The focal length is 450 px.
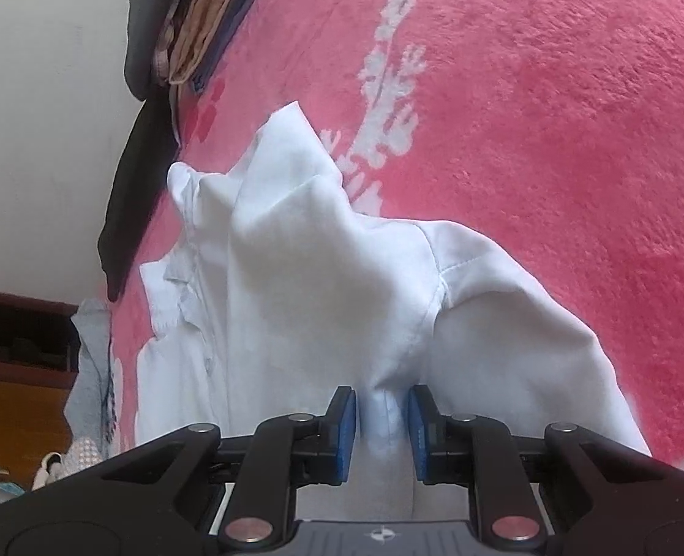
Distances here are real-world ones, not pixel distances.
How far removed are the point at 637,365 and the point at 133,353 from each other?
1.865ft

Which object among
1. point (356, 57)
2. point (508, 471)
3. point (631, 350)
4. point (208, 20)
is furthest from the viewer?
point (208, 20)

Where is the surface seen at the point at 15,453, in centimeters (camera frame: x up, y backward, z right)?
(-77.4, -154.7, -150.1)

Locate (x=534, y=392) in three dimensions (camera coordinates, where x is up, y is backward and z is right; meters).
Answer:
(-0.031, -0.111, 0.051)

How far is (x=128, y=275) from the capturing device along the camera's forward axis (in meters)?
0.623

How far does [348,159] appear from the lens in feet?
0.653

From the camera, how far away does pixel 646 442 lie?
0.091m

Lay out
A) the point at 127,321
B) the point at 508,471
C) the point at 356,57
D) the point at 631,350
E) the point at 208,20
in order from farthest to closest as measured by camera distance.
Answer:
the point at 127,321 → the point at 208,20 → the point at 356,57 → the point at 631,350 → the point at 508,471

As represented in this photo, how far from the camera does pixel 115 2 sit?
1007mm

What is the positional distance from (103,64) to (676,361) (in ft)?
4.863

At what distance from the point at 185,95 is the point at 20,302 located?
164.0 cm

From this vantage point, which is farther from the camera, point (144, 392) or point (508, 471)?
point (144, 392)

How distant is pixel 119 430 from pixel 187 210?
41.2 cm

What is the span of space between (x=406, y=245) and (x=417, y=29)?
119 millimetres

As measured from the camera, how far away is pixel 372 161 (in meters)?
0.196

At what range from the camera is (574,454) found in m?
0.069

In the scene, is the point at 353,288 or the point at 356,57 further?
the point at 356,57

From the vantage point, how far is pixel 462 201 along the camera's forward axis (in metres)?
0.155

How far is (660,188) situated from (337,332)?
0.380 feet

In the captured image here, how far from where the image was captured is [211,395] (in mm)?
306

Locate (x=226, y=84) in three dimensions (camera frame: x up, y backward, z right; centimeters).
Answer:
(19.0, -41.1, -11.7)

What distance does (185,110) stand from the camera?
0.530 m

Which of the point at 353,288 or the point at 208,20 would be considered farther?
the point at 208,20
